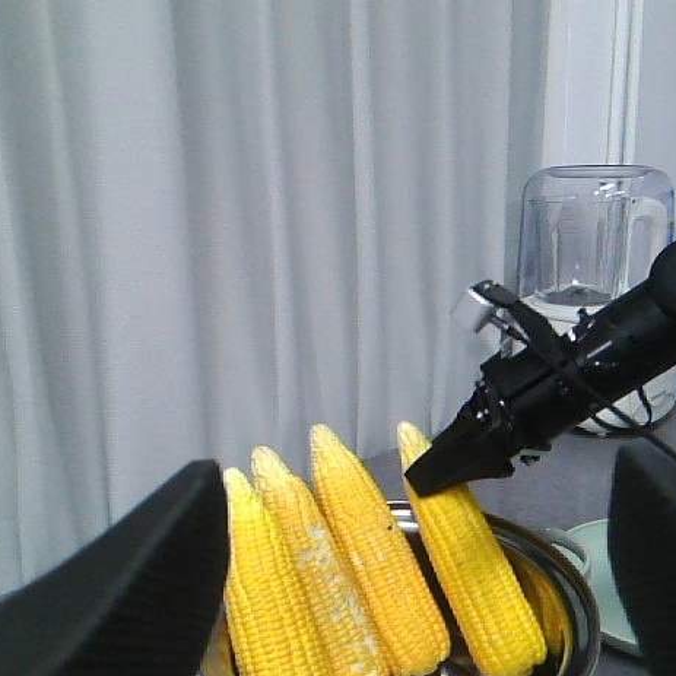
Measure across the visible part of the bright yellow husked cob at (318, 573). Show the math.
Actual size ≈ 3.1 cm
Endpoints: (302, 580), (345, 562)
Apparent size = sqrt((345 - 302)^2 + (580 - 562)^2) = 47 px
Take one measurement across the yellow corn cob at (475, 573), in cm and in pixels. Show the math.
Actual size ≈ 4.6 cm
Endpoints: (443, 588), (507, 560)
Apparent size = sqrt((507 - 443)^2 + (588 - 560)^2) = 70 px
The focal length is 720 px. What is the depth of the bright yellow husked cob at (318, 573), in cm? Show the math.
Depth = focal length * actual size / apparent size = 720 * 3.1 / 47 = 47.5 cm
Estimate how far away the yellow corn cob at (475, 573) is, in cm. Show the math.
Depth = focal length * actual size / apparent size = 720 * 4.6 / 70 = 47.3 cm
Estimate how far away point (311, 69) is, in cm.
79.3
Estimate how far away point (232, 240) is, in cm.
77.5
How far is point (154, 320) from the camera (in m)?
0.714
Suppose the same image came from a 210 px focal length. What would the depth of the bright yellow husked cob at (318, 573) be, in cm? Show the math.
Depth = focal length * actual size / apparent size = 210 * 3.1 / 47 = 13.9 cm
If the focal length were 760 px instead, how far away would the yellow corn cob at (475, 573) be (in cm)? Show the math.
Depth = focal length * actual size / apparent size = 760 * 4.6 / 70 = 49.9 cm
